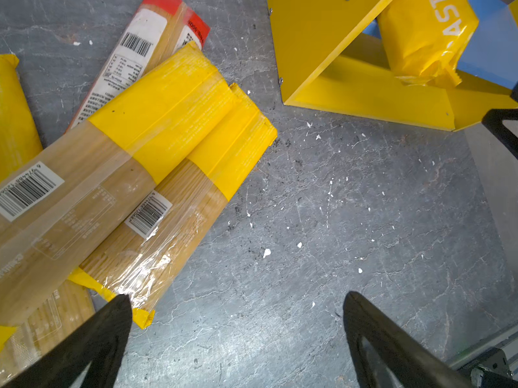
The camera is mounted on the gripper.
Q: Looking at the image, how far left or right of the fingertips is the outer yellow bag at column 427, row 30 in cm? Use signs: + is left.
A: -16.6
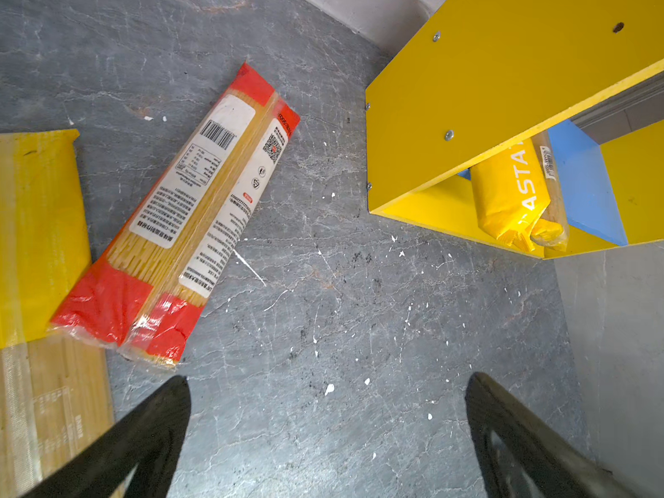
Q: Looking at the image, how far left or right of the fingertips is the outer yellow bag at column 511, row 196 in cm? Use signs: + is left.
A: -16.7
